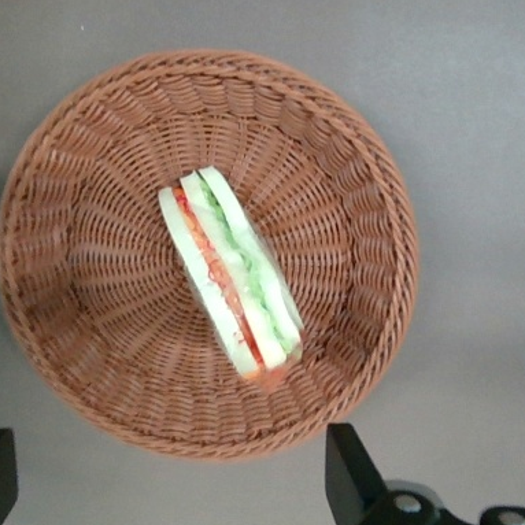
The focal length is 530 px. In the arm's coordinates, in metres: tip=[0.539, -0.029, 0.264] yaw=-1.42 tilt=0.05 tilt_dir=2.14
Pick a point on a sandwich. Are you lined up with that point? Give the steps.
Sandwich: at (230, 273)
Going straight down, the gripper lands at: (232, 296)
Gap right in the image: about -0.002 m
Gap up in the image: about 0.011 m
Image right, in the arm's axes = (cos(yaw), sin(yaw)) = (cos(-1.42), sin(-1.42)) = (0.150, -0.989)
Image up, in the arm's axes = (-sin(yaw), cos(yaw)) = (0.989, 0.150)
Move = gap right * image right + gap up * image up = -0.002 * (0.150, -0.989) + 0.011 * (0.989, 0.150) = (0.011, 0.004) m
New position = tip + move = (0.539, -0.029) + (0.011, 0.004) = (0.550, -0.025) m
Distance to move = sqrt(0.011^2 + 0.004^2) = 0.012 m
Lined up (within 0.02 m)? 0.012 < 0.02, so yes
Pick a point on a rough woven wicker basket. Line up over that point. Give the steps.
Rough woven wicker basket: at (118, 263)
Going straight down, the gripper lands at: (232, 296)
Gap right in the image: about -0.093 m
Gap up in the image: about 0.002 m
Image right, in the arm's axes = (cos(yaw), sin(yaw)) = (cos(-1.42), sin(-1.42)) = (0.150, -0.989)
Image up, in the arm's axes = (-sin(yaw), cos(yaw)) = (0.989, 0.150)
Move = gap right * image right + gap up * image up = -0.093 * (0.150, -0.989) + 0.002 * (0.989, 0.150) = (-0.012, 0.092) m
New position = tip + move = (0.539, -0.029) + (-0.012, 0.092) = (0.527, 0.063) m
Distance to move = sqrt((-0.012)^2 + 0.092^2) = 0.093 m
Lined up before moving (within 0.02 m)? 0.093 >= 0.02, so no
